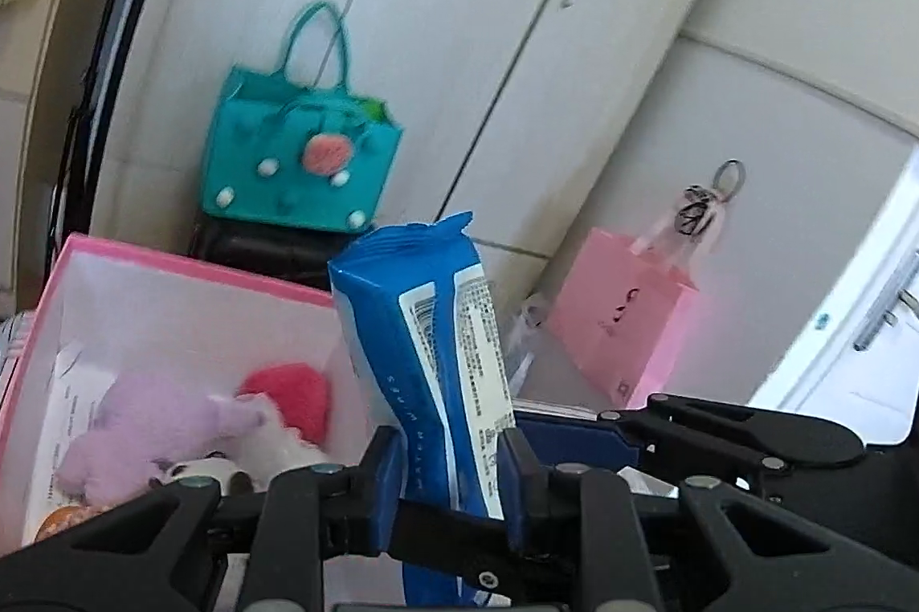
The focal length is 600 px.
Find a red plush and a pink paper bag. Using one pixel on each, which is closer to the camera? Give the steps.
Red plush: pixel (290, 389), depth ≈ 39.8 cm
Pink paper bag: pixel (618, 321), depth ≈ 112.8 cm
Comparison: 39.8 < 112.8
Closer to the camera: red plush
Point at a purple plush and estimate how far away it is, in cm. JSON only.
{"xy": [146, 426], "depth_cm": 29.4}
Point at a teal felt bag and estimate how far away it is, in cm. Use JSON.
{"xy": [299, 161], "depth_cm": 88.1}
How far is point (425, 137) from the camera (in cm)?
114.1
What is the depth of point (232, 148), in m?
0.828
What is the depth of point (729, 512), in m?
0.090
